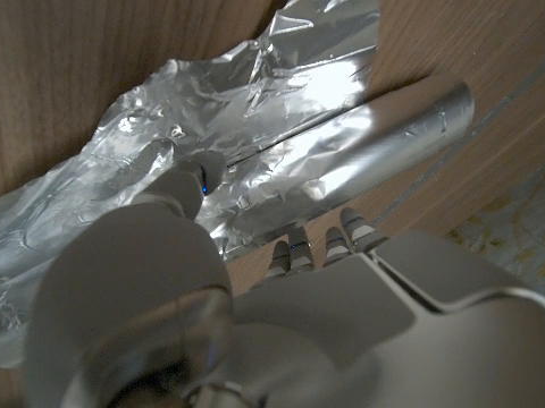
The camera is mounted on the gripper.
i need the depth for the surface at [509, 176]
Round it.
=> Approximately 40 centimeters
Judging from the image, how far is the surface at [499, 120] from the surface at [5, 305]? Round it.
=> Approximately 44 centimeters
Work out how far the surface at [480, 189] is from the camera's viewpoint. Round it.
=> Approximately 40 centimeters
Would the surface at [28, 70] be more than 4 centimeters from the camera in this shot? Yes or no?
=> Yes
